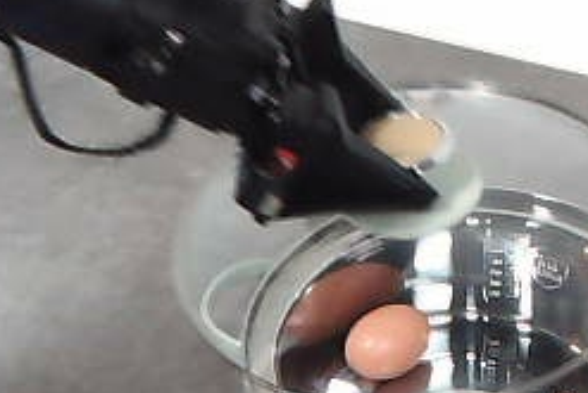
Input: Find the lid and give the pixel. If something is missing from the image, reply 'None'.
Output: (527, 267)
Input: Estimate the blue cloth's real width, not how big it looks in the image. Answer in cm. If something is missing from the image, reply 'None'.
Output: None
Input: Confirm or deny: the egg is wider than 2.8 centimetres. (Y/N)
If something is missing from the image, reply 'None'.
Output: Y
